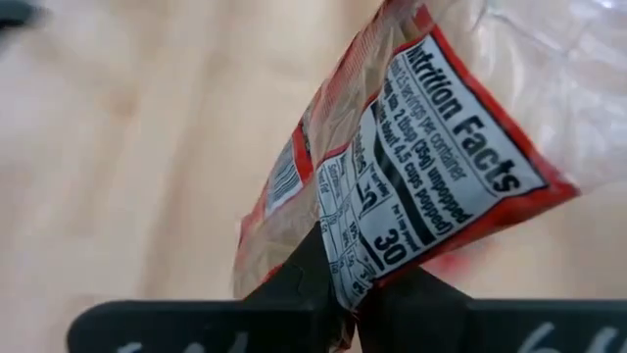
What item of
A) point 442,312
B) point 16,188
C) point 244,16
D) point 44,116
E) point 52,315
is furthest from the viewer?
point 244,16

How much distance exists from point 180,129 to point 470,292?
0.222 metres

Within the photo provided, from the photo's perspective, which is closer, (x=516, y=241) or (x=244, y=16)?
(x=516, y=241)

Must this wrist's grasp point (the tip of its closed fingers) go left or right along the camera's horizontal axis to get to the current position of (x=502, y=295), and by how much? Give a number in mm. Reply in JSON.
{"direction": "right", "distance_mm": 98}

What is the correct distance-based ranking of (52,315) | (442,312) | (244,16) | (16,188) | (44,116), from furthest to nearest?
(244,16), (44,116), (16,188), (52,315), (442,312)

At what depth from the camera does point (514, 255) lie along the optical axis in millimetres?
190

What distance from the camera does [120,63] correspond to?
26.8 cm

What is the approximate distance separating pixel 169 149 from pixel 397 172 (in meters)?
0.205

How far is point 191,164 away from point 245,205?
2.03 inches

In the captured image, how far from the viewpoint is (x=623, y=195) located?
206 millimetres

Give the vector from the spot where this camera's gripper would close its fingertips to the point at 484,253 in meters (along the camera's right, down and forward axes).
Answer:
(0.094, 0.027, 0.082)

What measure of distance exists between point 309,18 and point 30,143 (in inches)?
9.63

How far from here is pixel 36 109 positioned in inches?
9.73

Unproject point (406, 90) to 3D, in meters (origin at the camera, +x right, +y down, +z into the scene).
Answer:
(0.019, -0.018, 0.065)

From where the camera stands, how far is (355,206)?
0.071m

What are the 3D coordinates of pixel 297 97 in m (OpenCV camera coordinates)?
(-0.012, -0.062, 0.247)

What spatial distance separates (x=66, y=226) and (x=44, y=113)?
0.105m

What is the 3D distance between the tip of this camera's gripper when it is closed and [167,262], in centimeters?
13.4

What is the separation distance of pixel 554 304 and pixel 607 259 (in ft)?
0.709

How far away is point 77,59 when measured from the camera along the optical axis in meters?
0.271

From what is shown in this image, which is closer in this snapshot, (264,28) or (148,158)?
(148,158)

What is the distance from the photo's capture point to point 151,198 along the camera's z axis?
0.693ft

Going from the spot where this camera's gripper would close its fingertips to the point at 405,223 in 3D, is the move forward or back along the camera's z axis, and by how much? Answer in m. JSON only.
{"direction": "back", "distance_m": 0.048}

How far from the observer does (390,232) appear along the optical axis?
63mm

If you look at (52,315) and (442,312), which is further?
(52,315)

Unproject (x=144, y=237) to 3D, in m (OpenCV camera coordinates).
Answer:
(-0.106, 0.038, 0.199)

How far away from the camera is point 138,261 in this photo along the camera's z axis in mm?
193
